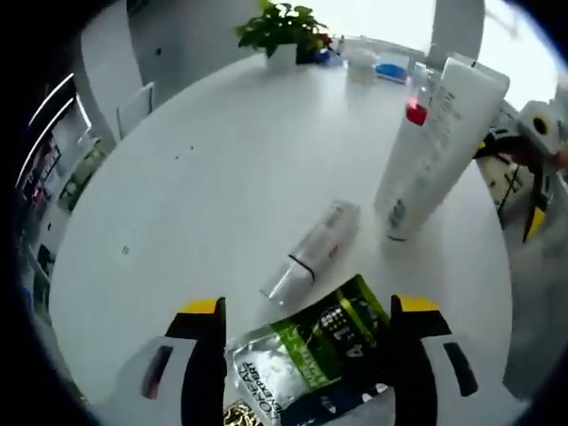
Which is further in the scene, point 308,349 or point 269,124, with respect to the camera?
point 269,124

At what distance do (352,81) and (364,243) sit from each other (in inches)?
23.85

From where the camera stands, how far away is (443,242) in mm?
187

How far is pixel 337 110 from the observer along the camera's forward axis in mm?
362

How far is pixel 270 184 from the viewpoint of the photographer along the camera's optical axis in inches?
9.66

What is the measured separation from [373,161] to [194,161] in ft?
1.00

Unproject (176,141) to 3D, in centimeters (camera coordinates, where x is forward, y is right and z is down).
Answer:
(34.3, -29.9, -18.2)

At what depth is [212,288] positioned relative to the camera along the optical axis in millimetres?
172

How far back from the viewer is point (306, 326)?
0.487ft

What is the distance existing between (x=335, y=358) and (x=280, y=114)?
1.394 ft

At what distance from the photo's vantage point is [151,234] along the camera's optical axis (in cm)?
20.9

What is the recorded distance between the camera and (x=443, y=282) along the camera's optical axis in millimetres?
161

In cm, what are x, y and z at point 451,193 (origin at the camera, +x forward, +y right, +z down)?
(22.9, 23.8, -4.1)

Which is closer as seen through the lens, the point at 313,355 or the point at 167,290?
the point at 313,355

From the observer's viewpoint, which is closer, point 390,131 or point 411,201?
point 411,201

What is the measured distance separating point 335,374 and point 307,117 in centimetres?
41.0

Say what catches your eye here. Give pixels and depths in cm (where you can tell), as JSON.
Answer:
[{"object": "tall white tube", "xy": [439, 146], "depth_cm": 8.5}, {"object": "red-collared pump bottle", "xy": [415, 111], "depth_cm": 10.8}, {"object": "green sachet", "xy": [311, 348], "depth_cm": 13.6}, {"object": "white round table", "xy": [204, 177], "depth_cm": 26.1}, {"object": "small white tube", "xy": [311, 254], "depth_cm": 16.0}, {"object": "potted plant", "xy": [284, 27]}]

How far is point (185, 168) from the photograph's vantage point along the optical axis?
0.922 ft
